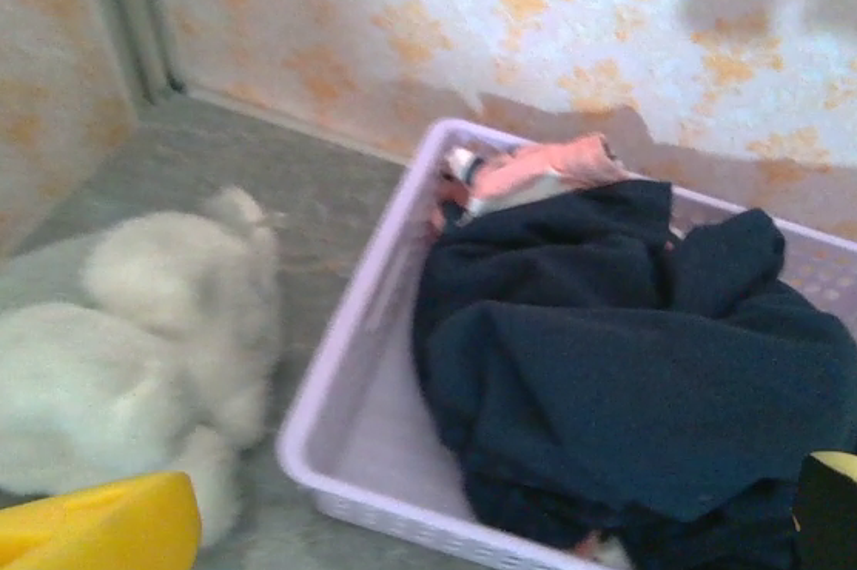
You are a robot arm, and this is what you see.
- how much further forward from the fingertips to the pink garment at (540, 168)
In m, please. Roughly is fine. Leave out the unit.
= 0.30
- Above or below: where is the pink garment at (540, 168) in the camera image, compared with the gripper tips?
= Above.
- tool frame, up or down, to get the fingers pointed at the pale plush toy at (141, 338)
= down
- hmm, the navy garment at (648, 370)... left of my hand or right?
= right
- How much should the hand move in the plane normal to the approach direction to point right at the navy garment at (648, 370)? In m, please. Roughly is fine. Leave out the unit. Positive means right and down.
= (0.07, 0.08)
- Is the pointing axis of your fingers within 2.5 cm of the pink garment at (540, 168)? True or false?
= False.
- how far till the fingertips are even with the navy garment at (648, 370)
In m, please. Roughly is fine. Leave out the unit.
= 0.14
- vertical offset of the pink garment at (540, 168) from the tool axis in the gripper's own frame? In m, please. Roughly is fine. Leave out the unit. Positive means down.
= 0.04
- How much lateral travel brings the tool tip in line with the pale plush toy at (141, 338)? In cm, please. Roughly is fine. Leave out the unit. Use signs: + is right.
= -14
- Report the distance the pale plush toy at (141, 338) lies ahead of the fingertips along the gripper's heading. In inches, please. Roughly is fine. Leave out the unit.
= 5
